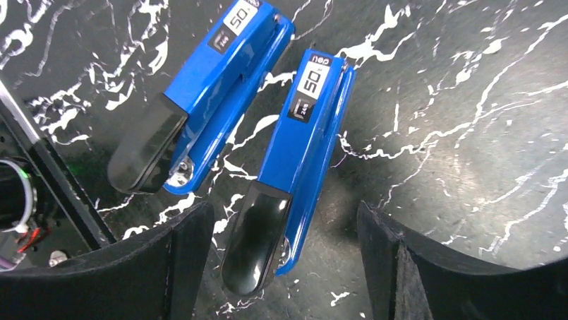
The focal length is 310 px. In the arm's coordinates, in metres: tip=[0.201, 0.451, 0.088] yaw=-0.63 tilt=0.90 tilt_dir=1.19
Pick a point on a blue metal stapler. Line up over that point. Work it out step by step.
Blue metal stapler: at (269, 232)
Where the gripper would land: (298, 203)
Error right in the picture ≈ -0.012 m
Error up in the picture ≈ -0.015 m
Picture right, in the arm's axes = (cos(yaw), sin(yaw)) = (cos(-0.63), sin(-0.63)) = (0.808, -0.589)
Picture up, in the arm's axes = (-sin(yaw), cos(yaw)) = (0.589, 0.808)
Move = error right × picture right + error up × picture up = -0.012 × (0.808, -0.589) + (-0.015) × (0.589, 0.808) = (-0.019, -0.005) m
Target = tip + move = (0.201, 0.451) + (-0.019, -0.005) = (0.182, 0.446) m
Distance to move = √((-0.019)² + (-0.005)²) = 0.01965 m
Lined up to begin with (within 0.02 m)? 0.01965 < 0.02, so yes
